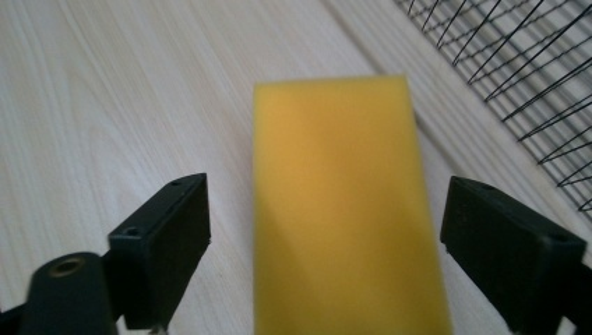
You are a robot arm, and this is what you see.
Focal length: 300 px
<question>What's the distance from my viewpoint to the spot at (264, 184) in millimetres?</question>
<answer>122</answer>
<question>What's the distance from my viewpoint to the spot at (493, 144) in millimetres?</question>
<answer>155</answer>
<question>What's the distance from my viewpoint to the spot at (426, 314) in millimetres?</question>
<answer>105</answer>
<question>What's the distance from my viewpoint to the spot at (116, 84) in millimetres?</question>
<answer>176</answer>
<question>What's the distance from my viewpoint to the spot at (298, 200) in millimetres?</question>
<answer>120</answer>
